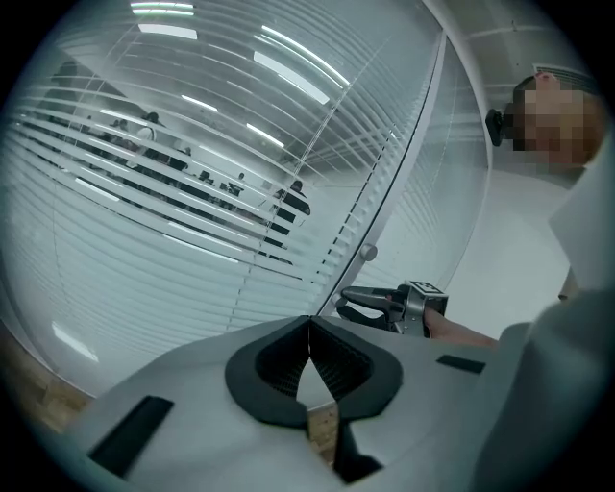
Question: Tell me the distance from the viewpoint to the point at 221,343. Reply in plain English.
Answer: Along the camera's viewing axis, the point at 221,343 is 7.0 cm out.

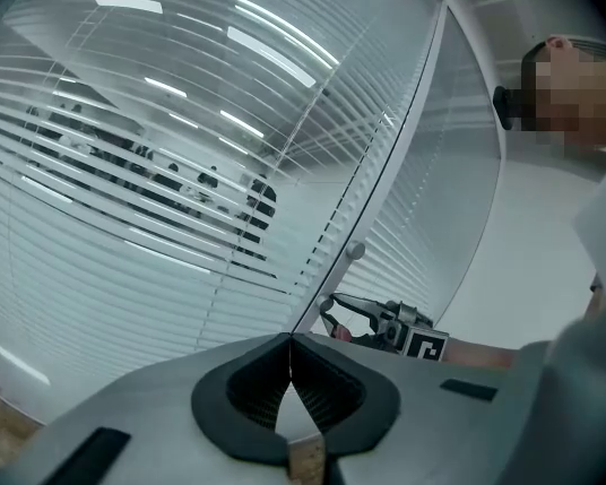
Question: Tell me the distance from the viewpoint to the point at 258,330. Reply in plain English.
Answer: Along the camera's viewing axis, the point at 258,330 is 25.4 cm out.

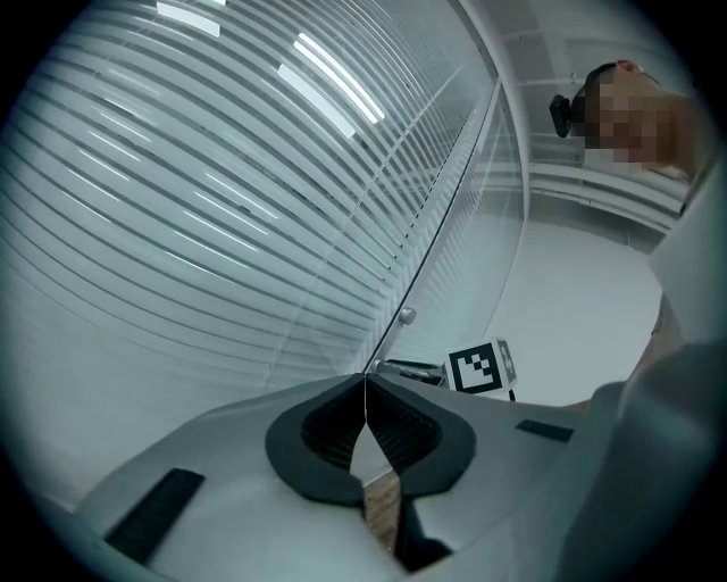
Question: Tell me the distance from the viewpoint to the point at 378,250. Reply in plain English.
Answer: Along the camera's viewing axis, the point at 378,250 is 24.4 cm out.

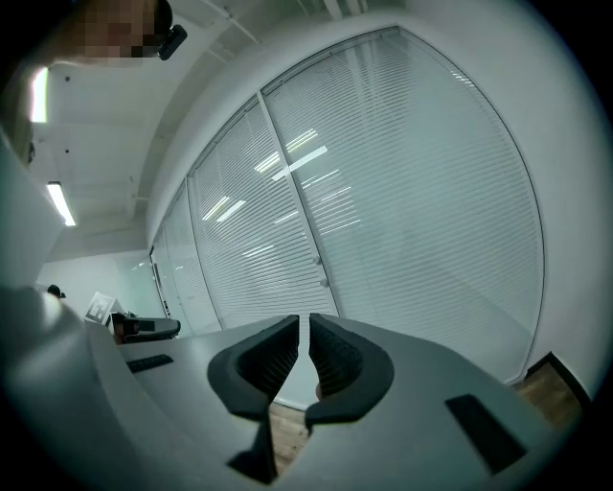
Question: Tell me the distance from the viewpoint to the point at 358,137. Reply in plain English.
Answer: Along the camera's viewing axis, the point at 358,137 is 54.7 cm out.

